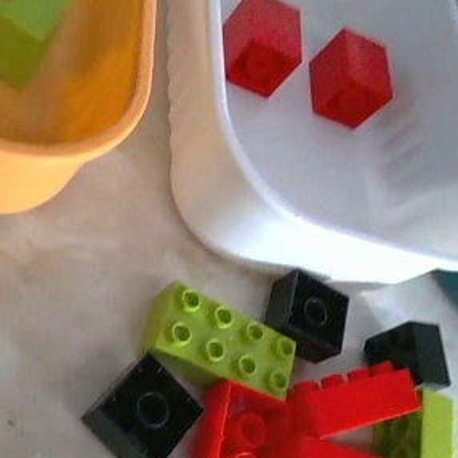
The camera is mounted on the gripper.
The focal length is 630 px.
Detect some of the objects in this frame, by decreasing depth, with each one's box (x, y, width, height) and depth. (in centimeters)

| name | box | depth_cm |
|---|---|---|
| red toy brick | [309, 29, 85, 101] | 33.8 |
| black toy brick | [364, 322, 86, 69] | 29.4 |
| black toy brick | [264, 271, 85, 93] | 28.5 |
| red toy brick | [290, 362, 130, 75] | 26.2 |
| lime green toy brick | [143, 282, 153, 117] | 25.9 |

